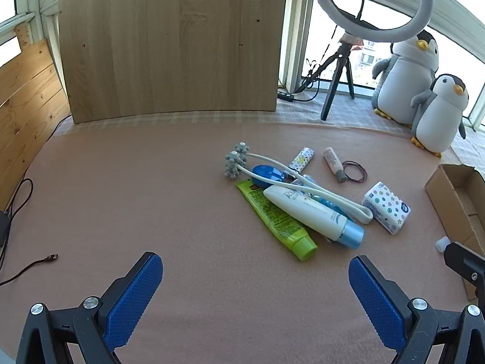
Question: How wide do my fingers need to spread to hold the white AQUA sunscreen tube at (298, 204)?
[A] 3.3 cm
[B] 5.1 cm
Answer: A

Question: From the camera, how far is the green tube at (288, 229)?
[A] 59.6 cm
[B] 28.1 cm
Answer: B

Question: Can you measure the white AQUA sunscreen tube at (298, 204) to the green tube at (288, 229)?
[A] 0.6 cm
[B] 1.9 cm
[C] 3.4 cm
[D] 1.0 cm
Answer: C

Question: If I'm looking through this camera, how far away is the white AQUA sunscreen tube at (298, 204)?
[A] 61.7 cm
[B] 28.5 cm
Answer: B

